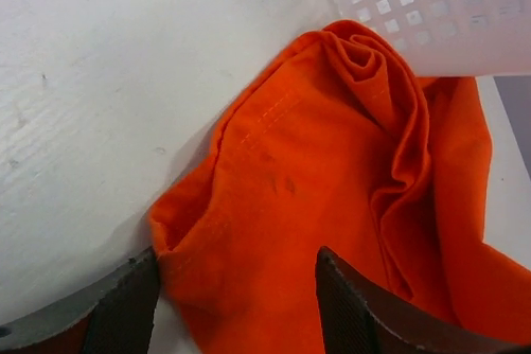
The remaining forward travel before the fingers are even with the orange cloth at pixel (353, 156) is 9 cm.
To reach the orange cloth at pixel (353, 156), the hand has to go right.
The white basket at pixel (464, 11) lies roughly 15 cm from the fingertips.
